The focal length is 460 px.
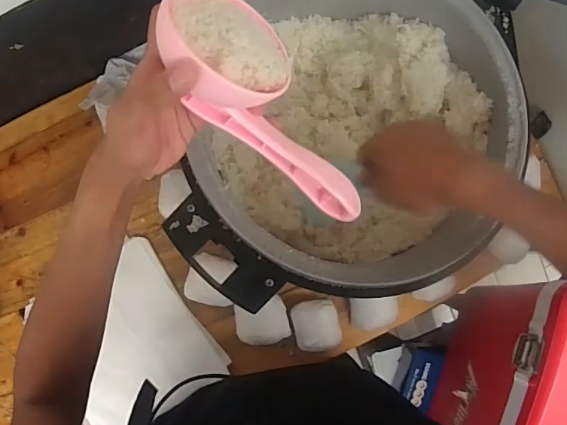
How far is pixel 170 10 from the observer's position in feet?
0.831

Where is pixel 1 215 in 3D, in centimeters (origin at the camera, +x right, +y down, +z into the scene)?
(-49.0, 1.6, 70.1)

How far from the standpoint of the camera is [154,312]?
68.4cm

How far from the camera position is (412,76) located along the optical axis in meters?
0.516

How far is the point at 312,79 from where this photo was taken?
58.2 centimetres

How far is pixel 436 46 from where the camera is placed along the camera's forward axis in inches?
19.89

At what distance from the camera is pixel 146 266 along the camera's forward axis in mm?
692

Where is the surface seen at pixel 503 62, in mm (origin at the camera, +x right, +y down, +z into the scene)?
(243, -156, 443)

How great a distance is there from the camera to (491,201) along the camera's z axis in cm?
35.1

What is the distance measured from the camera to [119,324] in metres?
0.666

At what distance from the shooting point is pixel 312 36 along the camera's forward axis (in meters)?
0.572
